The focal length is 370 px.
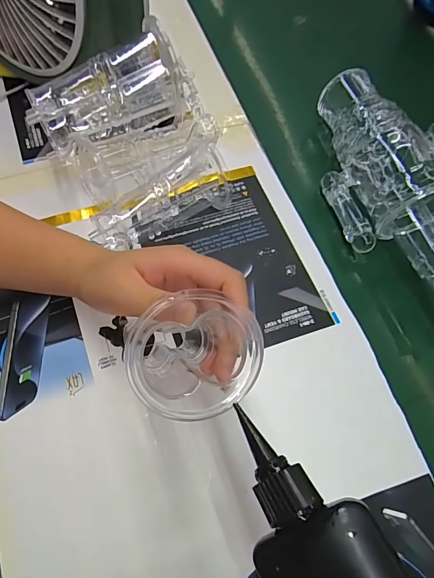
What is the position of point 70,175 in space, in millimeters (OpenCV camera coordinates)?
(-157, -114, 389)

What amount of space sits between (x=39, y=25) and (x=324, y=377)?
0.410 m

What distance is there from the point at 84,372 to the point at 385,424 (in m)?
0.252

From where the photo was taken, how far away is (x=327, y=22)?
0.743 metres

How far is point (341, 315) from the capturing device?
345 mm

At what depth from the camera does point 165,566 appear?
0.244 metres

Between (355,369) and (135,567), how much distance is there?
0.773ft

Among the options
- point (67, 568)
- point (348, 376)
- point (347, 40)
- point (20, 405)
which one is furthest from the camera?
point (347, 40)

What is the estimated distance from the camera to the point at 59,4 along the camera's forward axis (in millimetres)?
337

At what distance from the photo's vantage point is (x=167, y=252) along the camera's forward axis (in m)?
0.225

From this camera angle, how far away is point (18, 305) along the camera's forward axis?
318mm

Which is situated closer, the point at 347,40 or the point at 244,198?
the point at 244,198

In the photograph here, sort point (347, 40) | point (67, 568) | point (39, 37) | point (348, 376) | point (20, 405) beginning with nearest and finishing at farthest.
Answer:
point (67, 568) → point (20, 405) → point (348, 376) → point (39, 37) → point (347, 40)

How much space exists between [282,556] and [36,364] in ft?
0.799

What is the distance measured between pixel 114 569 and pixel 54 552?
4.7 cm

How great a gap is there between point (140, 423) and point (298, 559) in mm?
175

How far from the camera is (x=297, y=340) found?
33.0 centimetres

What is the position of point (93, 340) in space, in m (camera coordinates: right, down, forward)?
(-0.112, 0.050, 0.311)

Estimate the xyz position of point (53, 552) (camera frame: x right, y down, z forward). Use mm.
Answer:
(-123, 201, 239)

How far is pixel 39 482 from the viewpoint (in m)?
0.259

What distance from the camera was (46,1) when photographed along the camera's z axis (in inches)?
13.35

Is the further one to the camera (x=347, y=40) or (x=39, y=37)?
(x=347, y=40)
